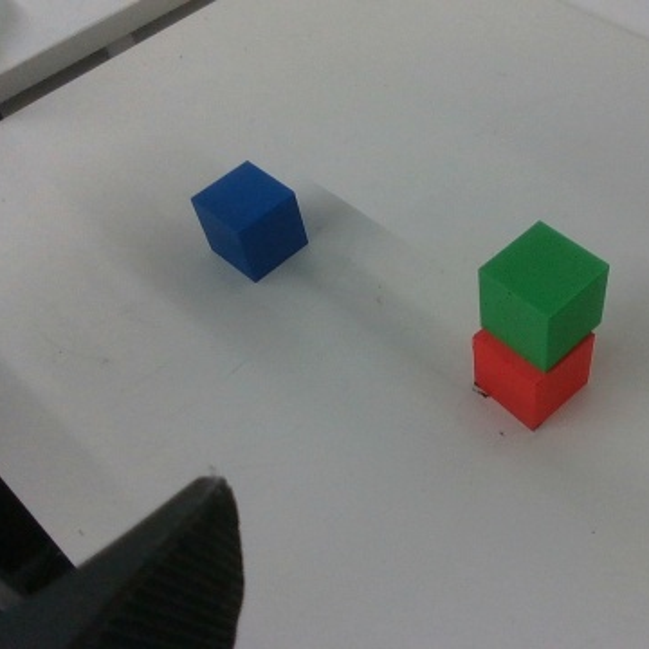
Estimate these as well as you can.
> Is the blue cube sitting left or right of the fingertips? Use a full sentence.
Compared with the jaws, the blue cube is off to the left.
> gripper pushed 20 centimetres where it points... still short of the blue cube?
yes
